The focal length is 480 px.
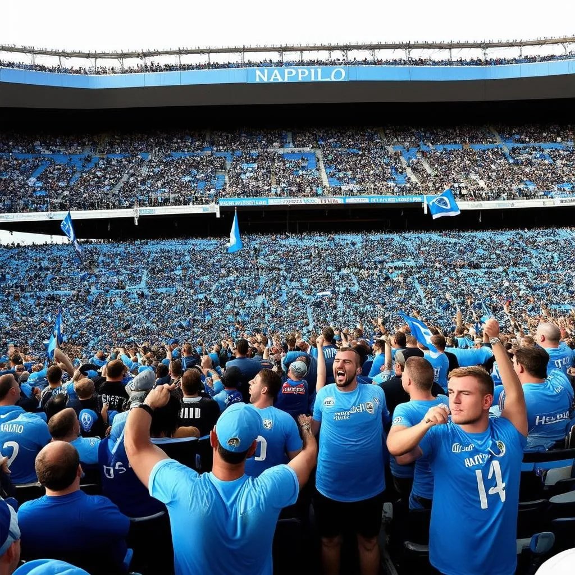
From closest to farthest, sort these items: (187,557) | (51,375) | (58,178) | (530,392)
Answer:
(187,557) < (530,392) < (51,375) < (58,178)

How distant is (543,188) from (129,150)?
1454 inches

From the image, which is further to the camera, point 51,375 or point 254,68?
point 254,68

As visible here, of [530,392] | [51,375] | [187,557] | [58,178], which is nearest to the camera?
[187,557]

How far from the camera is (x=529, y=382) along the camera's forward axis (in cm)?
380

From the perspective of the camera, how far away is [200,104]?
44188 mm

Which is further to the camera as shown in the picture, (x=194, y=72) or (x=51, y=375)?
(x=194, y=72)

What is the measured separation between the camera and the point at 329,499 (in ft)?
11.7

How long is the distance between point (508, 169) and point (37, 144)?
43.6 m

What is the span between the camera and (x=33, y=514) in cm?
244

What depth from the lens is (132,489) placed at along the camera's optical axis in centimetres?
339

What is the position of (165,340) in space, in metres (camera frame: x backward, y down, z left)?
(-24.34, 2.71, 6.20)

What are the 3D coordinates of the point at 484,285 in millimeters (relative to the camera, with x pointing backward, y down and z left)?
(-29250, -120, -12065)

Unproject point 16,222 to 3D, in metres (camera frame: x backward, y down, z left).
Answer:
(-37.06, -5.08, 21.09)

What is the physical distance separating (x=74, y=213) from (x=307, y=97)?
22.9 metres

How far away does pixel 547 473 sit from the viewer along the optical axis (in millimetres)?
3475

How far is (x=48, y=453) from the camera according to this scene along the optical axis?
2.52 metres

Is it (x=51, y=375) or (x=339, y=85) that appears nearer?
(x=51, y=375)

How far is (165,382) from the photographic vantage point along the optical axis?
6.45 m

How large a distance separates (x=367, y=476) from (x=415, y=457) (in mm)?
1075

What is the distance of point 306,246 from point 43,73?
2917 centimetres

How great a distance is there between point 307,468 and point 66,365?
6969 millimetres

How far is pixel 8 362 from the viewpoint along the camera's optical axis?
1237 cm
